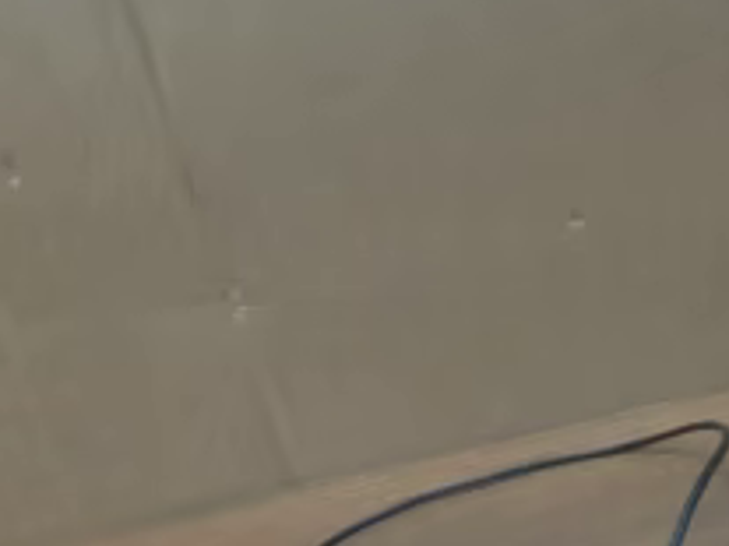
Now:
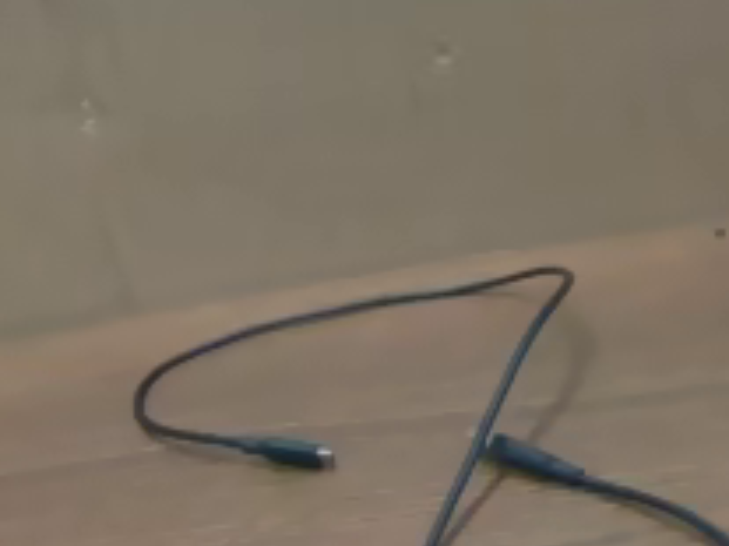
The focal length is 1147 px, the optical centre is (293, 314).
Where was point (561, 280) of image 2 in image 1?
[720, 435]
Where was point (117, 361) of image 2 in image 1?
[282, 539]
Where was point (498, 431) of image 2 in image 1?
out of view
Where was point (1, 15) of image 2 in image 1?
[153, 218]
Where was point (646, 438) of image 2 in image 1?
out of view
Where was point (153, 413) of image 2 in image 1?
out of view
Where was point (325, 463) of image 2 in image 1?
out of view
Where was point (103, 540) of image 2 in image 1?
out of view
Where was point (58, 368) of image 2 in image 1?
out of view
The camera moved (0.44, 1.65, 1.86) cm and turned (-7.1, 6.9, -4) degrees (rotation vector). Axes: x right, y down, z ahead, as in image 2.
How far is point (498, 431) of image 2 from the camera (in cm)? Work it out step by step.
Same point in image 1: out of view, so can't triangulate
Depth ≈ 46.8 cm
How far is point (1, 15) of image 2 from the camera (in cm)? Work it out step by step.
Same point in image 1: (153, 218)
Lens distortion: small
With the camera's turn undone = (153, 218) rotated by (7.1, -6.9, 4) degrees = (18, 54)
Parallax in y = 54 − 15 = 39 px
Pixels from centre = 54 − 314 = -260 px
Depth = (focal length × move down − pixels from centre × move ahead) ÷ parallax = (1147 × 1.65 − (-260) × 1.86) ÷ 39 = (1892.55 − (-483.6)) ÷ 39 = 2376.15 ÷ 39 = 60.9 cm
